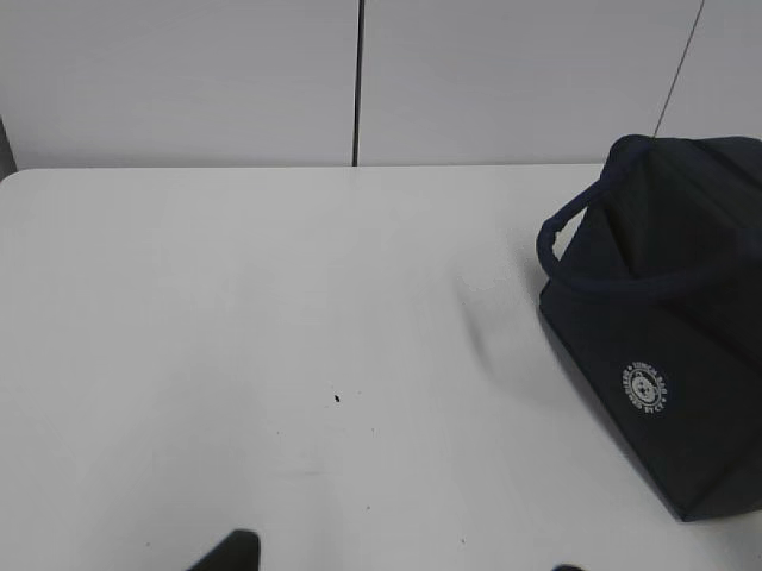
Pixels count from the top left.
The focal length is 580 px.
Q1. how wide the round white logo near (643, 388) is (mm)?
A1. 34mm.

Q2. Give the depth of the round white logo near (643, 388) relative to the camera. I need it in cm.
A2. 37.6cm.

